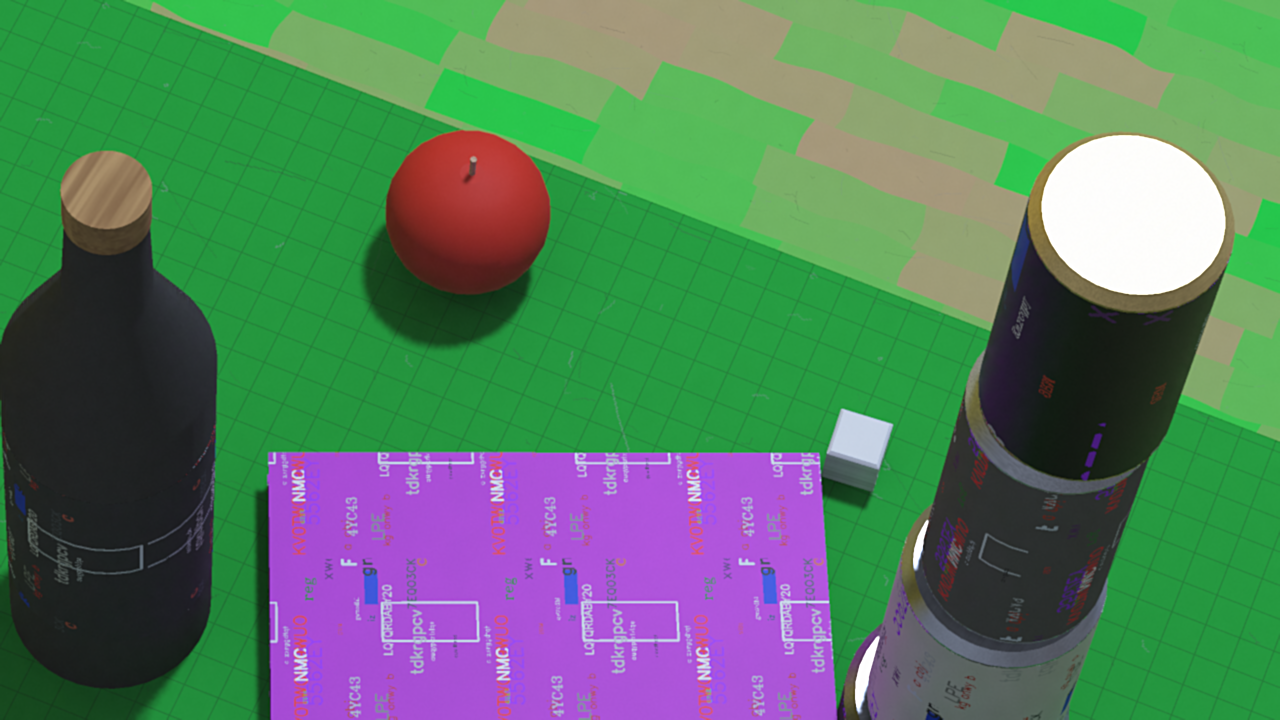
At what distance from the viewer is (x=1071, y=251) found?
1.655 m

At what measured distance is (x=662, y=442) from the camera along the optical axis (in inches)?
80.83

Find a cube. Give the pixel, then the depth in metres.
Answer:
(857, 450), 2.034 metres

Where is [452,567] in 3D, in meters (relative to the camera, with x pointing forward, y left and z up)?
(1.998, 0.071, -0.079)

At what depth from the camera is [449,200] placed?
203.2cm

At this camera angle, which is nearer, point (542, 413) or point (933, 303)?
point (542, 413)

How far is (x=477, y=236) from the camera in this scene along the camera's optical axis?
2032 mm

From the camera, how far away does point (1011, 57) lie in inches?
120.73

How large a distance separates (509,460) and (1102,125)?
1088mm

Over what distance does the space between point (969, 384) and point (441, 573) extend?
0.983 ft

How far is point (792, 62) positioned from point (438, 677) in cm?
112.8

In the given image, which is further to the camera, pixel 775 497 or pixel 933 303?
pixel 933 303

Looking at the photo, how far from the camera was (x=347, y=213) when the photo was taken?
6.862 ft

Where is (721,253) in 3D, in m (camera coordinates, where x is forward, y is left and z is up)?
(2.097, -0.032, 0.042)

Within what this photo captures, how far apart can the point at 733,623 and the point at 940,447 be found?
12.4cm

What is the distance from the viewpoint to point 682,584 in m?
2.003

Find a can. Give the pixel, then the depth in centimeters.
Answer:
(1104, 305), 165.1 centimeters

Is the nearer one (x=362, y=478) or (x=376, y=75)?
(x=362, y=478)

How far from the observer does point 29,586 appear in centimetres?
193.5
